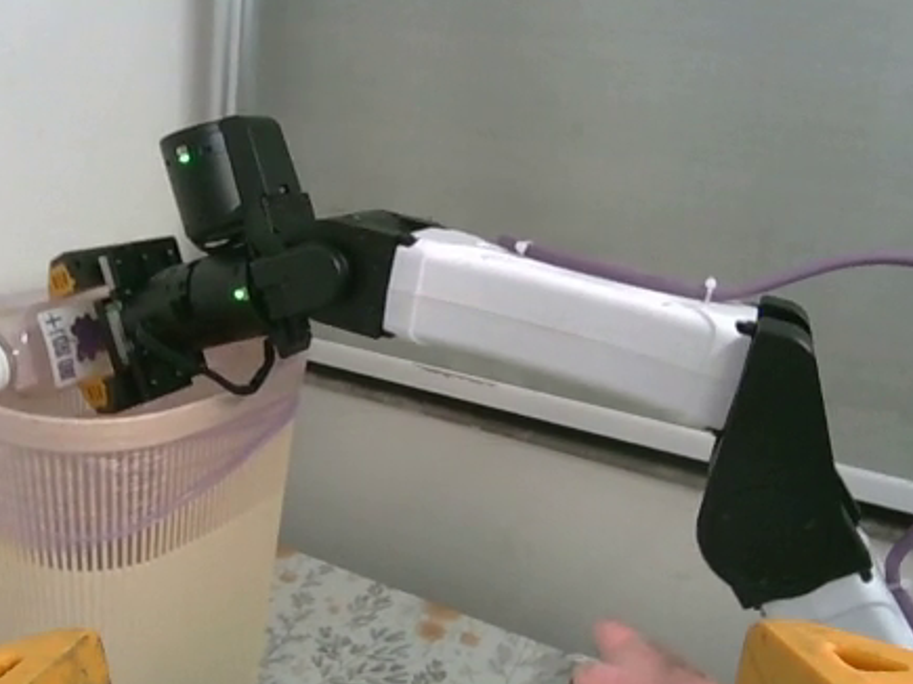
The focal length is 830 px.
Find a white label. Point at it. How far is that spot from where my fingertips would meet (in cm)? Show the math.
Where the fingertips would meet: pixel (423, 666), depth ~ 9.3 cm
White label: pixel (72, 332), depth ~ 52.0 cm
Ahead = object depth - fingertip depth = 52.0 - 9.3 = 42.7 cm
Right of the fingertips ~ -21.3 cm
Down from the fingertips ~ -5.2 cm
Distance = sqrt(ahead**2 + right**2 + down**2) = sqrt(42.7**2 + (-21.3)**2 + (-5.2)**2) = 48.0 cm
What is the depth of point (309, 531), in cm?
106.5
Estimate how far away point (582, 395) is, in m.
0.836
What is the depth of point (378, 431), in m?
0.984
